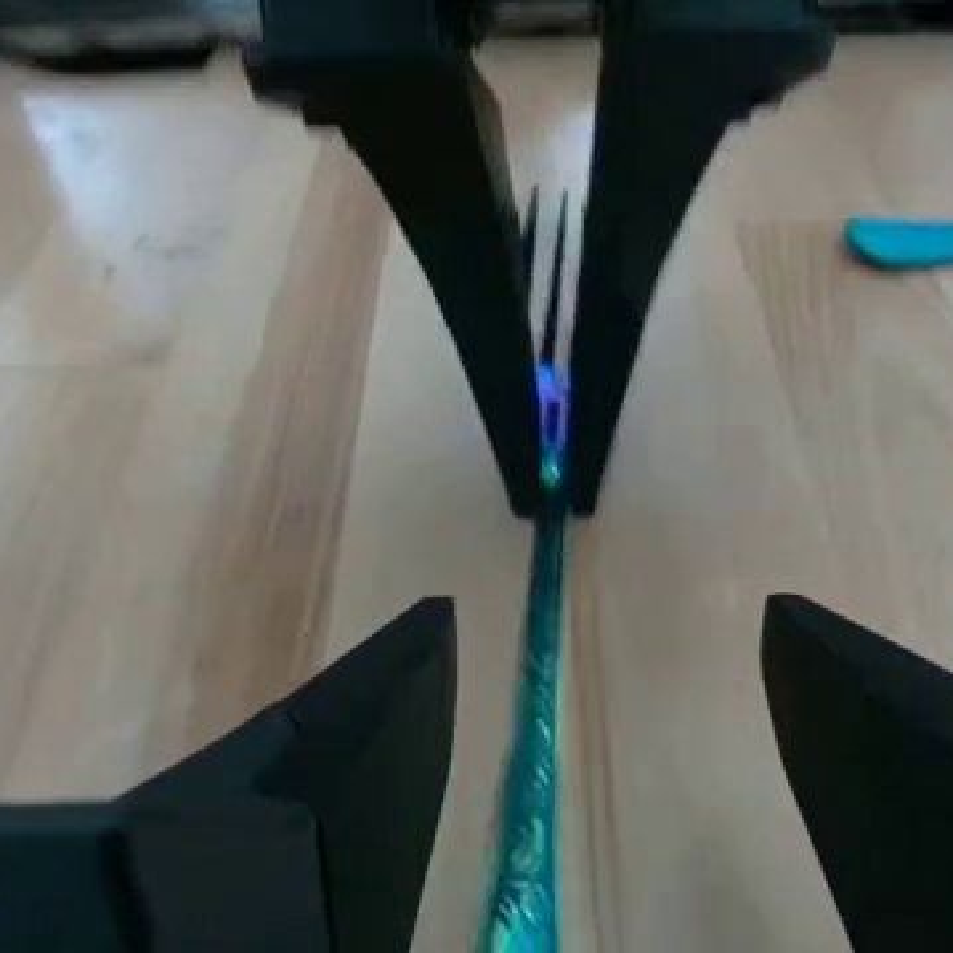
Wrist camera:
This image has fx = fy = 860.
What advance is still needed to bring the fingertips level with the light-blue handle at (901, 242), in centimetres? 13
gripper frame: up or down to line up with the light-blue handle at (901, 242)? up
